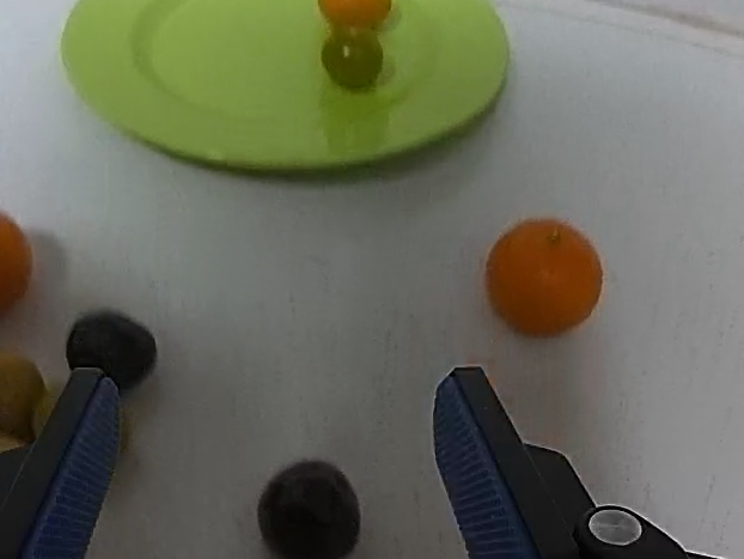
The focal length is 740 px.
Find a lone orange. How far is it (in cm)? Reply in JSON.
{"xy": [543, 274], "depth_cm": 22.9}
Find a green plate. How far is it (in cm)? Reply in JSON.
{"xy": [217, 105], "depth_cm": 32.8}
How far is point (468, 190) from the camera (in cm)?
29.7
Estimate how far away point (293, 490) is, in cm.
18.0
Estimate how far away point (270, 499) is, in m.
0.181
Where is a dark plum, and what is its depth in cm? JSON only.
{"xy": [308, 514], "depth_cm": 17.5}
